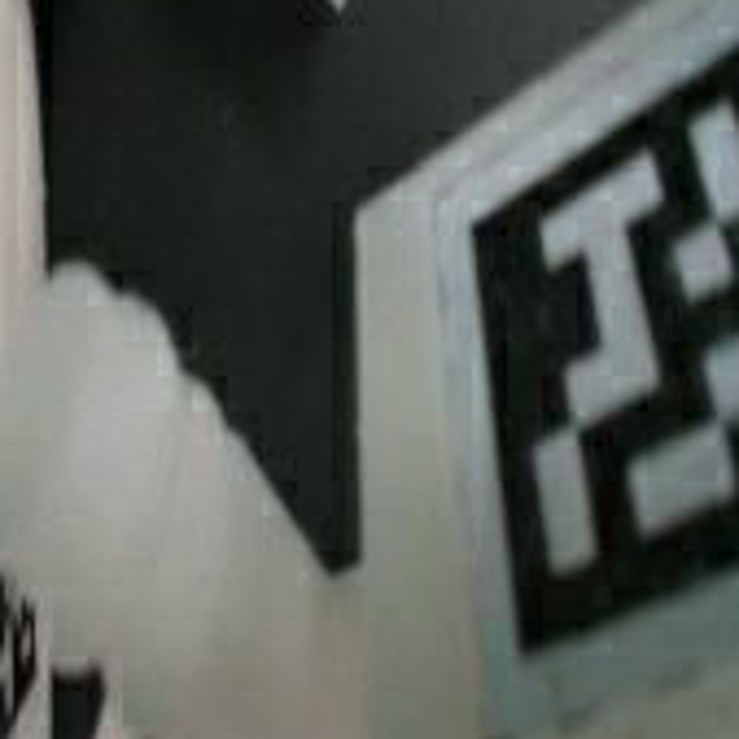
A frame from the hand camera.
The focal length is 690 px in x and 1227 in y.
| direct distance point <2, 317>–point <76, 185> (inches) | 1.1 |
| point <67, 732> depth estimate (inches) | 5.8 |
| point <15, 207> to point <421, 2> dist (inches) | 3.1 |
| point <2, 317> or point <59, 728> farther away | point <59, 728> |
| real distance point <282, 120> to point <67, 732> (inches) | 3.4 |
